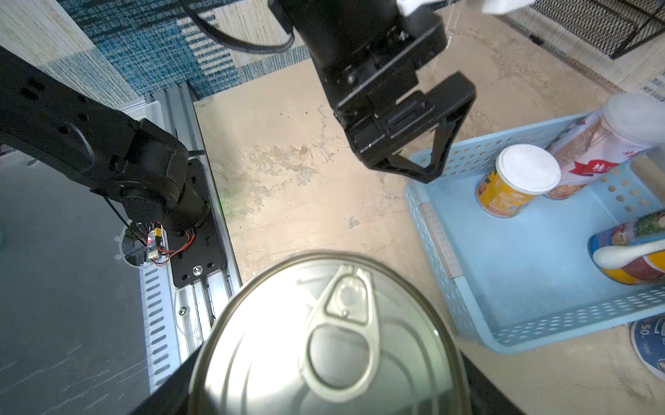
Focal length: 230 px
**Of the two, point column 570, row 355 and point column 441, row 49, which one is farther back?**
Point column 570, row 355

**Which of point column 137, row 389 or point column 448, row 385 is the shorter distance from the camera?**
Point column 448, row 385

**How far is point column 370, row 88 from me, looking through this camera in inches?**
5.1 inches

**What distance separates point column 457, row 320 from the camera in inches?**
10.7 inches

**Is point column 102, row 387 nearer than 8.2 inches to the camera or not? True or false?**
False

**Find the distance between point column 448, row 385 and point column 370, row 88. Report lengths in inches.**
5.0 inches

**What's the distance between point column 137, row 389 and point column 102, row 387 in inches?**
1.7 inches

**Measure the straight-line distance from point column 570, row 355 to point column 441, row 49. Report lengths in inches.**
13.8 inches

